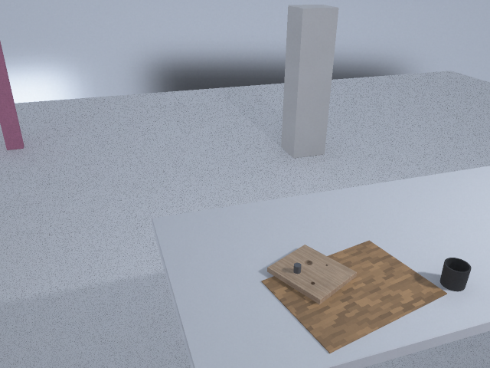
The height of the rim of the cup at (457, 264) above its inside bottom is 0.042 m.
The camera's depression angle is 27 deg.
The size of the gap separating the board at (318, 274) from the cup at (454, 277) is 0.167 m.
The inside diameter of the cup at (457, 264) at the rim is 0.043 m.
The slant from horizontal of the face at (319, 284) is 0 deg.
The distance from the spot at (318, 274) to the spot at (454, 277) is 0.258 m.
